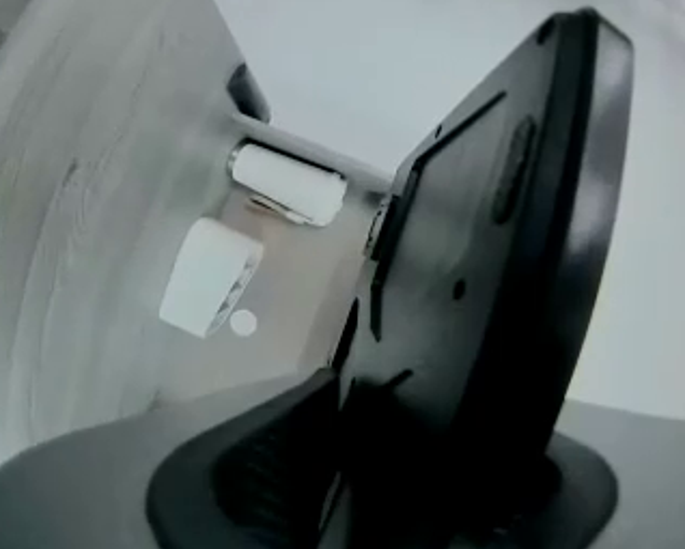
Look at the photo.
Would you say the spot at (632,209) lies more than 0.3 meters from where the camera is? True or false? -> True.
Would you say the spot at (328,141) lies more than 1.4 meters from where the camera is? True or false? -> False.
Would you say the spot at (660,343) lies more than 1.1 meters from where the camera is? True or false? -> False.
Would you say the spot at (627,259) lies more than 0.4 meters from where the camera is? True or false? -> True.
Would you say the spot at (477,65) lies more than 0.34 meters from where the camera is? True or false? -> True.
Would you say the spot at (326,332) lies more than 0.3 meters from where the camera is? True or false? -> True.
